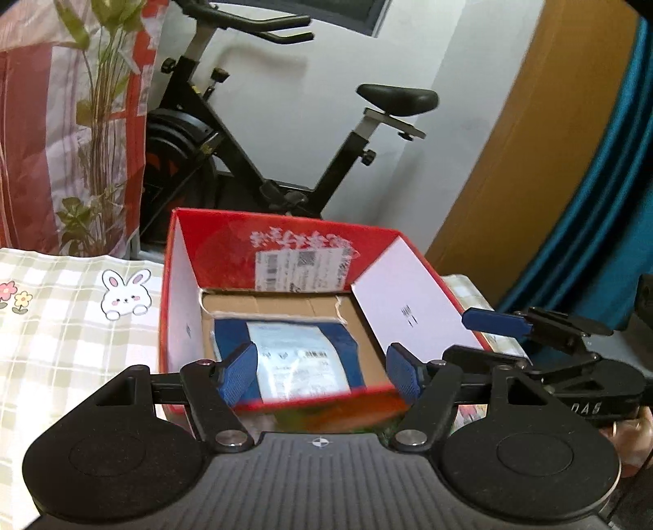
Prompt: Point (271, 411) closer than 90mm to the lens? Yes or no?
Response: No.

Prompt: Is the white wall at (302, 82) further away from the camera than the brown wooden panel at (530, 135)? Yes or no?
Response: Yes.

Prompt: I'm trying to tell which is farther from the camera, point (318, 416) or the black exercise bike at (232, 144).
Response: Probably the black exercise bike at (232, 144).

Prompt: What's the camera's distance to point (472, 78)? A rough figure will do.
Response: Maybe 729mm.

Prompt: Could you work out the distance between the white wall at (302, 82) and the brown wooden panel at (530, 135)? A rough figure will do.
Response: approx 828mm

Prompt: is point (499, 194) more distant from the lens than point (290, 357)
Yes or no?
Response: Yes.

